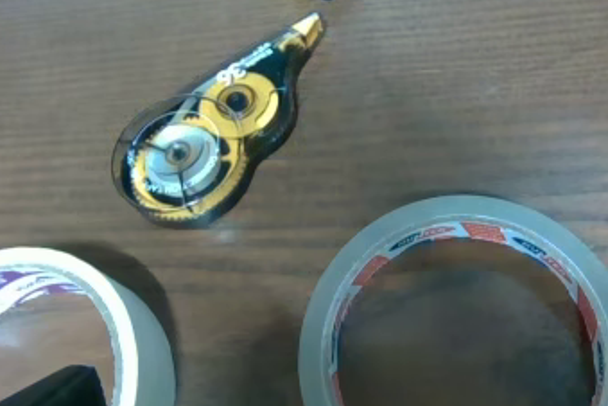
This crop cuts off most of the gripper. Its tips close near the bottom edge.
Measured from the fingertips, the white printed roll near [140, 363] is 9.2 cm away.
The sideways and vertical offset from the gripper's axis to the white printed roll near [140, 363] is 6.2 cm to the left and 4.1 cm down.
